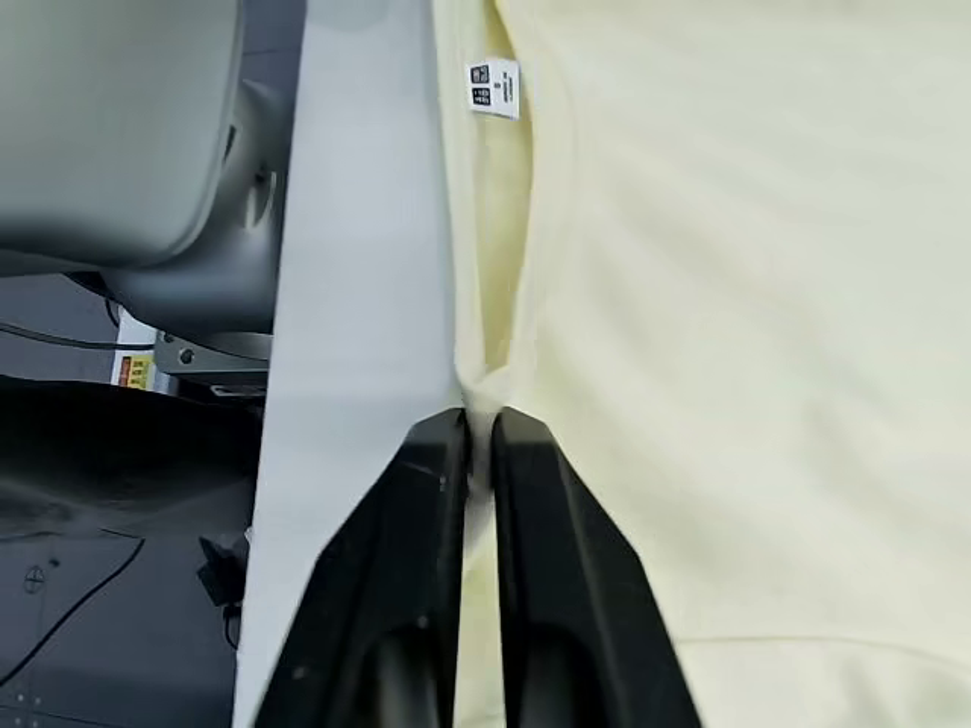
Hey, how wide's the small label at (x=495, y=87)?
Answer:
17 millimeters
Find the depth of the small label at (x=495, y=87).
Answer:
151 millimeters
